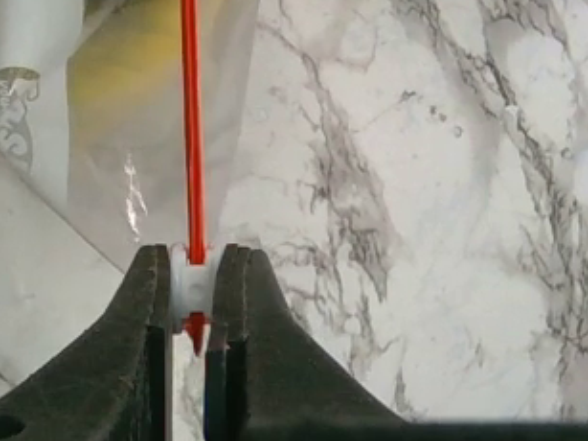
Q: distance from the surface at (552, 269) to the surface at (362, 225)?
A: ~0.121 m
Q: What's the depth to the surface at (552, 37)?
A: ~0.477 m
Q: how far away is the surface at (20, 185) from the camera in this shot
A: ~0.383 m
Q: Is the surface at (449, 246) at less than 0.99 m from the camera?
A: yes
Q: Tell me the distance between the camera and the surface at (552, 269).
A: ~0.485 m
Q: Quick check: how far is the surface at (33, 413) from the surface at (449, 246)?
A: ~0.401 m
